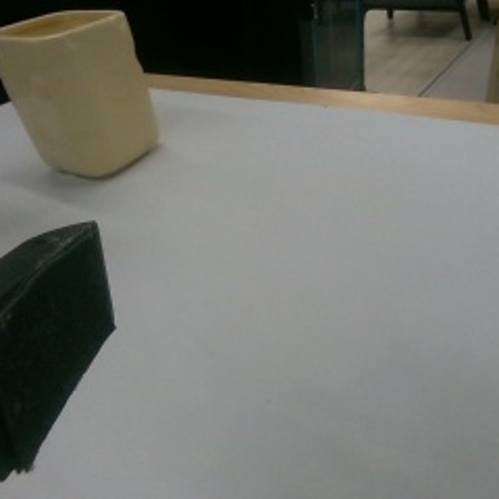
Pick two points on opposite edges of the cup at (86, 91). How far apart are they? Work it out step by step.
Actual span ~ 9.8 cm
Edge pixels: (20, 112), (143, 74)
Span in the image = sqrt((143 - 20)**2 + (112 - 74)**2) = 129 px
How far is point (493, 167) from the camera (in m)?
0.33
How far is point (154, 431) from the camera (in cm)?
18.7
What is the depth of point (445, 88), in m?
2.45
